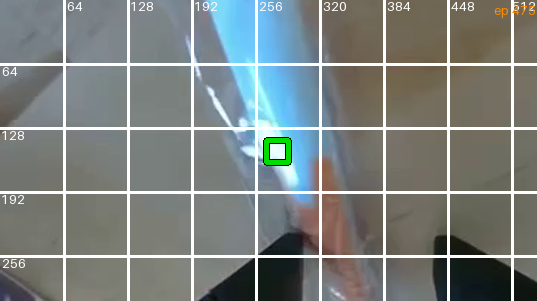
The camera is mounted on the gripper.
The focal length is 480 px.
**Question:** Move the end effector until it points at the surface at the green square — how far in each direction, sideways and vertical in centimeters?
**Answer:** left by 1.9, up by 2.7

